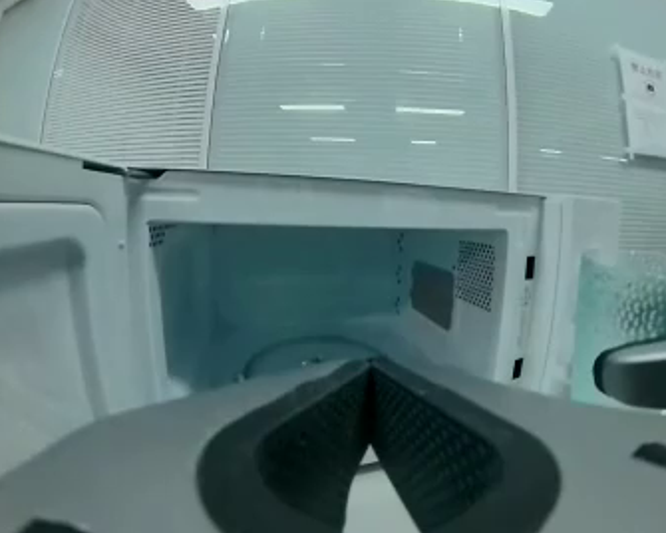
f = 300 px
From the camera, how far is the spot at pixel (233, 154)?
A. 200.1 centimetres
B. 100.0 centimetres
B
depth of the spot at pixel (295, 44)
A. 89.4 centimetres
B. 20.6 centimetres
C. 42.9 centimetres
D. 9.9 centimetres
A
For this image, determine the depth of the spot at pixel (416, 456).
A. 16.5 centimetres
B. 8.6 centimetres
B
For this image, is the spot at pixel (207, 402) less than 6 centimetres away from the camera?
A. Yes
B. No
B
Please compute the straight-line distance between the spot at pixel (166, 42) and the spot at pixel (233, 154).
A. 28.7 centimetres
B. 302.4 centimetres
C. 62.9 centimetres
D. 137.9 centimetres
C
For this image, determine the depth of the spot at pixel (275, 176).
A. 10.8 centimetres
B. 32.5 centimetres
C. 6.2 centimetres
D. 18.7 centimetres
D
